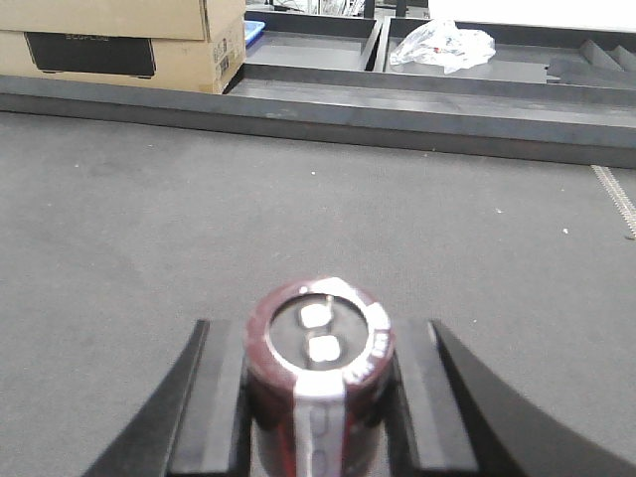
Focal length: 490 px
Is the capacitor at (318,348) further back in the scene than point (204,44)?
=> No
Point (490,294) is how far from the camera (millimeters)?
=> About 625 millimeters
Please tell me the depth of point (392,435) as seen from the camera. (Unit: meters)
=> About 0.094 meters
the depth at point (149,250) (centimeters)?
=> About 68.0 centimeters
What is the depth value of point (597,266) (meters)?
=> About 0.672 meters
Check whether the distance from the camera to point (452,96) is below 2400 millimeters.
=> Yes
